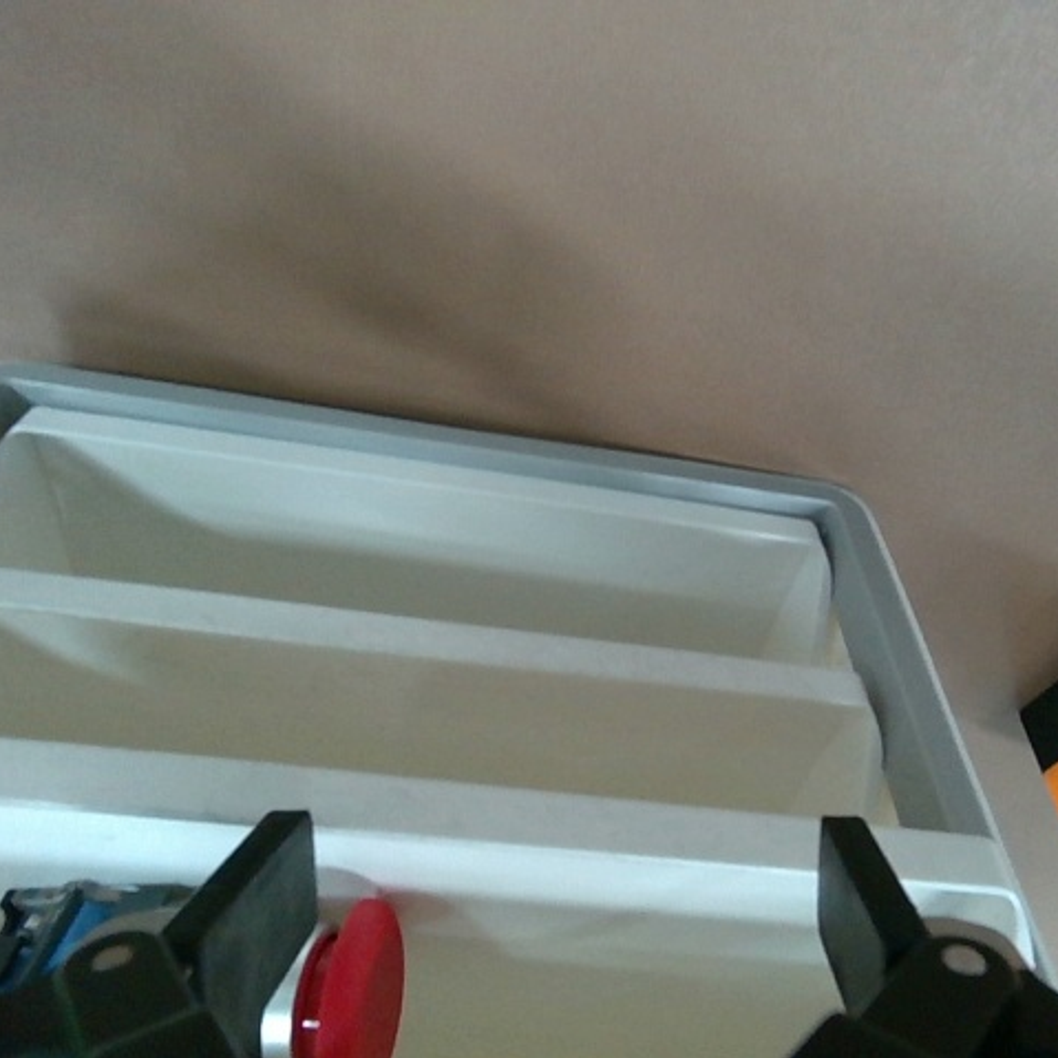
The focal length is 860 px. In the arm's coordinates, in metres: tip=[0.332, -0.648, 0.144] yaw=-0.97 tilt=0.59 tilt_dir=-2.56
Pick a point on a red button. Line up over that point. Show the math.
Red button: pixel (354, 990)
Spot straight below the gripper: (567, 850)
Error right in the picture ≈ -0.038 m
Error up in the picture ≈ -0.009 m
Picture right, in the arm's axes = (cos(yaw), sin(yaw)) = (cos(-0.97), sin(-0.97)) = (0.565, -0.825)
Picture up, in the arm's axes = (-sin(yaw), cos(yaw)) = (0.825, 0.565)
Move = error right * picture right + error up * picture up = -0.038 * (0.565, -0.825) + (-0.009) * (0.825, 0.565) = (-0.029, 0.026) m
New position = tip + move = (0.332, -0.648) + (-0.029, 0.026) = (0.303, -0.622) m
Distance to move = sqrt((-0.029)^2 + 0.026^2) = 0.039 m
Lined up to begin with (within 0.02 m)? 0.039 >= 0.02, so no
